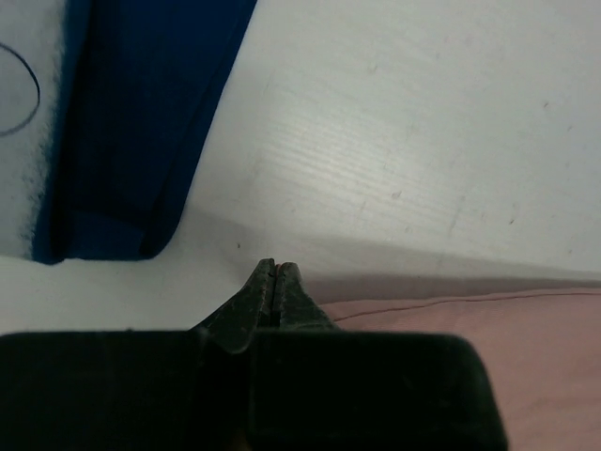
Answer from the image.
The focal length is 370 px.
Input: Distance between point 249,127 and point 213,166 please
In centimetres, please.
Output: Roughly 2.4 cm in a straight line.
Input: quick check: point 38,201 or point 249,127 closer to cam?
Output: Point 38,201, I think.
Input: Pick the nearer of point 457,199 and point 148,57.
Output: The closer one is point 148,57.
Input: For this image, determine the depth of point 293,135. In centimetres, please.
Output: Approximately 17.1 cm.
